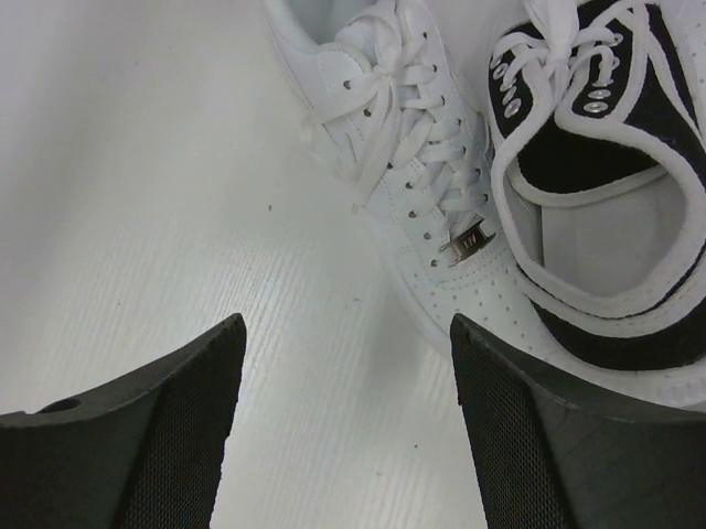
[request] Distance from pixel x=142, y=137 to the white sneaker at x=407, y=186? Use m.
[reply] 0.200
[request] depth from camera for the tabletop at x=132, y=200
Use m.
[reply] 0.290
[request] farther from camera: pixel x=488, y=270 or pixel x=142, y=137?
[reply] pixel x=142, y=137
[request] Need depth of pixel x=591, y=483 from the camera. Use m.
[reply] 0.062
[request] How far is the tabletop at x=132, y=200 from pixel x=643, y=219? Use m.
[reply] 0.293
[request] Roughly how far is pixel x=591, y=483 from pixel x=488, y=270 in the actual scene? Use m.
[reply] 0.154
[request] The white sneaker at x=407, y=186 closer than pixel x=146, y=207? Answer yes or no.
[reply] yes
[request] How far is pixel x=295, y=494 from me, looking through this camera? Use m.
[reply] 0.267
